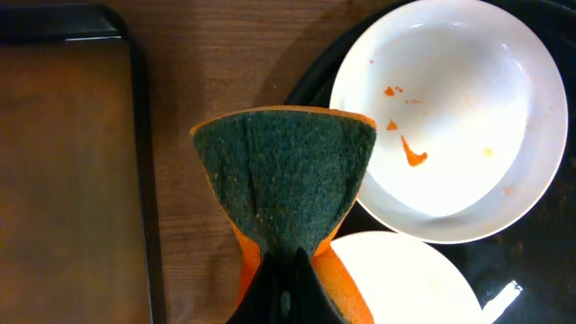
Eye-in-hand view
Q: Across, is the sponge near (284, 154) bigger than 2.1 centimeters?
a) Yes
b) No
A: a) Yes
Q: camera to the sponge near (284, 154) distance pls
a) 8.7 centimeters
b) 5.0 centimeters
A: a) 8.7 centimeters
